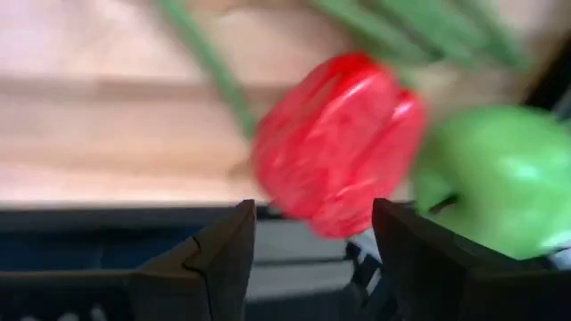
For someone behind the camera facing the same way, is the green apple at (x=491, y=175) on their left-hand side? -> No
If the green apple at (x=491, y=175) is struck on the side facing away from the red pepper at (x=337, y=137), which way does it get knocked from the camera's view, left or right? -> Left
